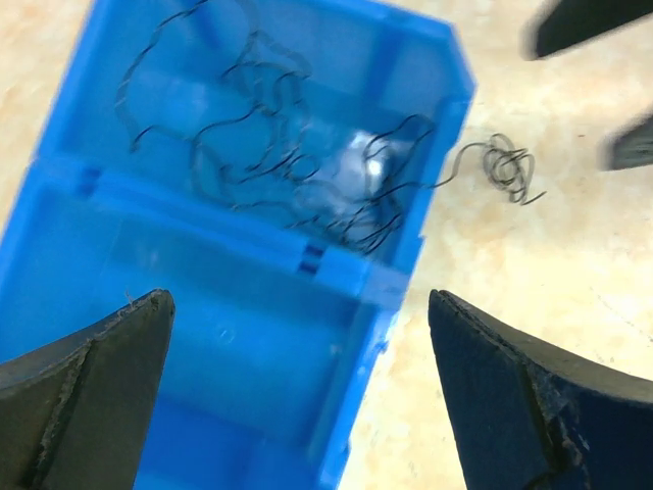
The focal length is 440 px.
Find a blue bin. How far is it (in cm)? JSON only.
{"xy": [227, 265], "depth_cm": 35.5}
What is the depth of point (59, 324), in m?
0.315
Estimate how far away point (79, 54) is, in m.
0.255
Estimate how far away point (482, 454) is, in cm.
10.4
